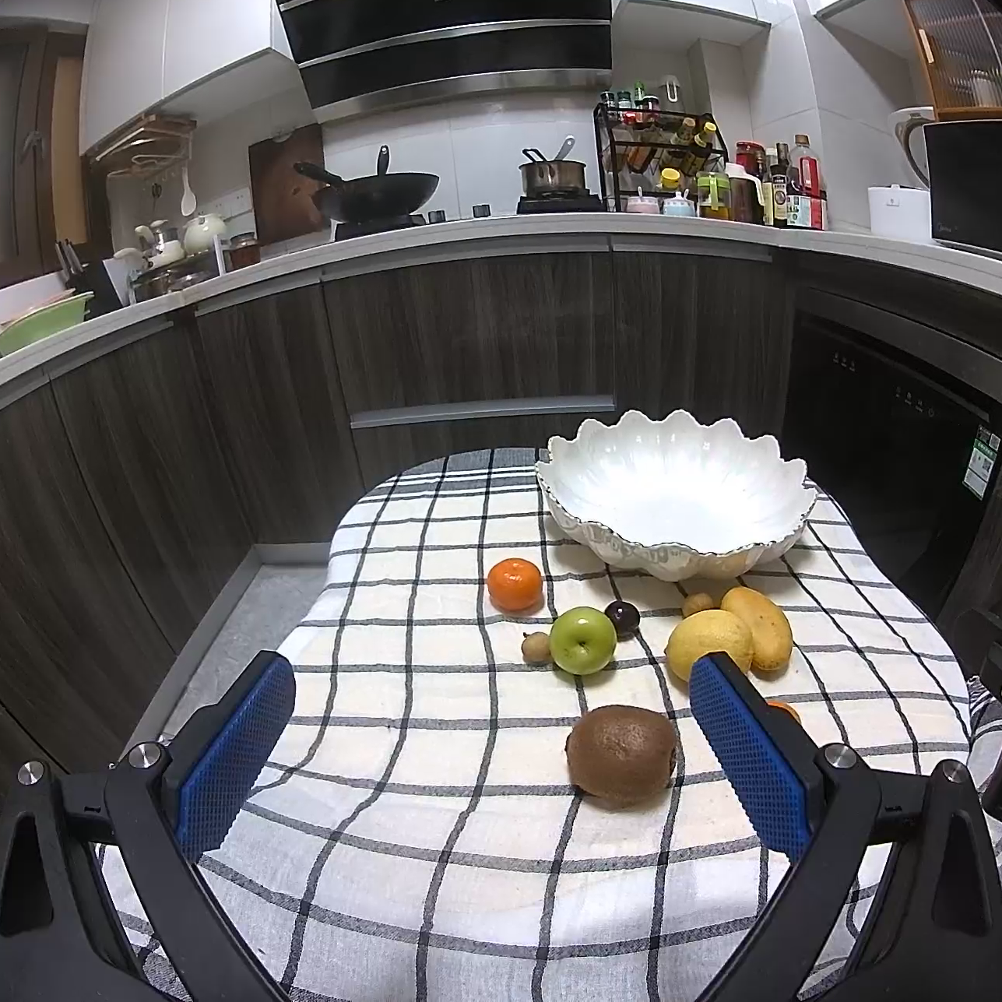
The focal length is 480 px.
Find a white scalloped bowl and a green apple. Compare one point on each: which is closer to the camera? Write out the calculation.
White scalloped bowl: at (676, 497), depth ≈ 52.0 cm
Green apple: at (581, 634), depth ≈ 31.8 cm
Compare the depths: 31.8 < 52.0
Answer: green apple
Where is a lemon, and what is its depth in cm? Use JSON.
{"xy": [711, 631], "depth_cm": 28.7}
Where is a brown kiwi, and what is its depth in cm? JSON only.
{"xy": [620, 750], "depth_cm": 22.7}
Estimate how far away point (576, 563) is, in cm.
45.0
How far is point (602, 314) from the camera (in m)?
0.892
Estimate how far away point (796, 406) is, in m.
0.865
